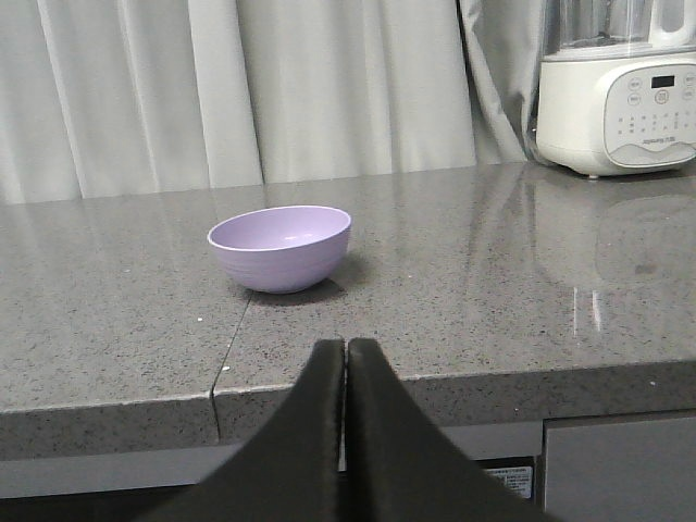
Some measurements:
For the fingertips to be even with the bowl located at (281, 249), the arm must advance 31 cm.
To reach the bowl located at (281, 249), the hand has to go left.
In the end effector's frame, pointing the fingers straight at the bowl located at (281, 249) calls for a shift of 5 cm to the left and 9 cm down.
